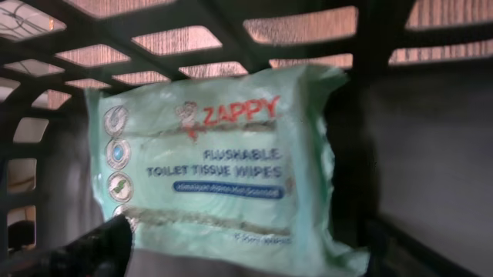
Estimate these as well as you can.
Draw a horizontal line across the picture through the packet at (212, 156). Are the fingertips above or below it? below
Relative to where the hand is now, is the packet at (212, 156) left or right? left
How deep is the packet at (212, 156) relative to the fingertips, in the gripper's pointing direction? 0.4 inches
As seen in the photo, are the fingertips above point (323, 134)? no
